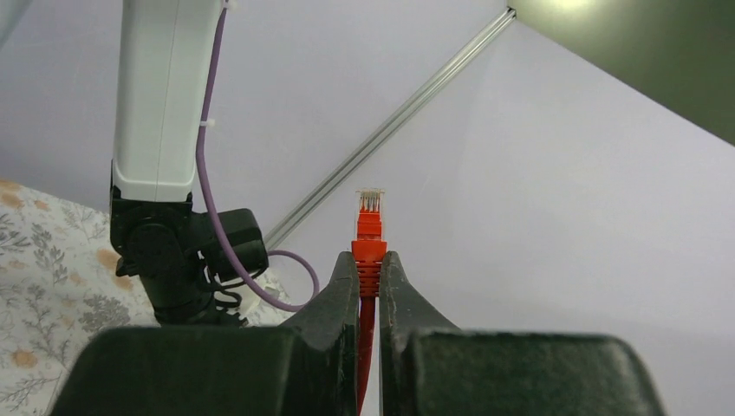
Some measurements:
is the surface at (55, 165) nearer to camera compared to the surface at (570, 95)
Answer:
Yes.
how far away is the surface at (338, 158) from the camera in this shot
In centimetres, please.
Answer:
96.9 centimetres.
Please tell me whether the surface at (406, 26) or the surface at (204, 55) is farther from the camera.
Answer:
The surface at (406, 26).
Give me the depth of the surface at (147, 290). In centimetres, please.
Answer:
36.2 centimetres.
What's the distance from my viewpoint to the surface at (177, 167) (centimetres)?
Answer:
29.8 centimetres.
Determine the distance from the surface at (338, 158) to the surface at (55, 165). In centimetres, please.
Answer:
56.9 centimetres.
